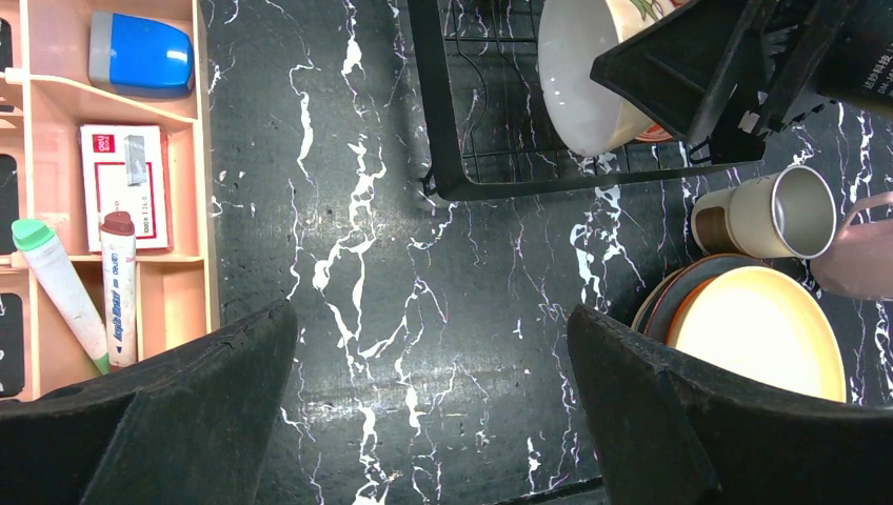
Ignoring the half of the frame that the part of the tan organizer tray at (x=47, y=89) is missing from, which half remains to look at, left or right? Left.
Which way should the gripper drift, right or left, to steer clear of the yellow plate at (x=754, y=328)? Left.
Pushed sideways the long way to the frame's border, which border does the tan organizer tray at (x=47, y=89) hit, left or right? Right.
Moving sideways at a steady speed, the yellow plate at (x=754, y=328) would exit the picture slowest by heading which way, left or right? Left.
